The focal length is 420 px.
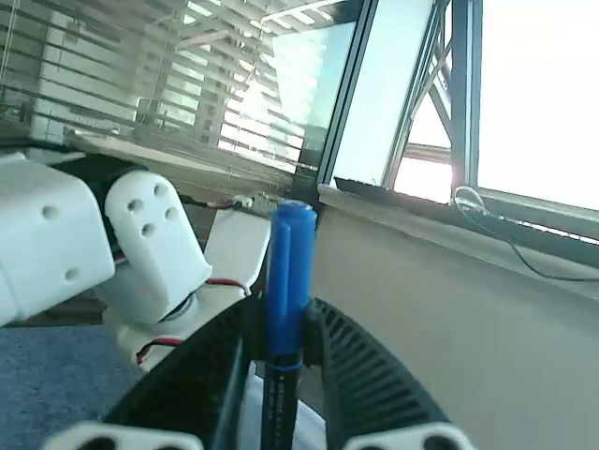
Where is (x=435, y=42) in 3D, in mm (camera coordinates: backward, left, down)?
(-730, -214, -314)

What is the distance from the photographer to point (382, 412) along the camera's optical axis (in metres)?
0.082

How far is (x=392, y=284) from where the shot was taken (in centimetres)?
62.5

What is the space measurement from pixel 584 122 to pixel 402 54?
29.5cm

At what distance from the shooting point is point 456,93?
749 millimetres

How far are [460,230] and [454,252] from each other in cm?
4.5

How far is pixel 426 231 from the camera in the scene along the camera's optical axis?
0.554m

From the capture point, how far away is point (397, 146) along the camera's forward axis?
29.32 inches

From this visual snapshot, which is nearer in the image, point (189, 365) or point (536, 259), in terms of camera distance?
point (189, 365)

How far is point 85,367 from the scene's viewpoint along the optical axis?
1.670 ft

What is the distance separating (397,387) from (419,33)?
2.415 ft

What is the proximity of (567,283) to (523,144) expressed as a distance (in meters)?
0.333

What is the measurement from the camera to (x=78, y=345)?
550mm

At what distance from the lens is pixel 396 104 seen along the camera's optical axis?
2.387 ft

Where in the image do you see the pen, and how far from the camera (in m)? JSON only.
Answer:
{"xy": [283, 282], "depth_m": 0.115}

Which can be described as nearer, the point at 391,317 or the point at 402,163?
the point at 391,317

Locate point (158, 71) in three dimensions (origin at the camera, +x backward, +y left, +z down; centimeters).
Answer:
(-58.6, 21.1, -21.2)

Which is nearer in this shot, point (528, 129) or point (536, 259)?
point (536, 259)
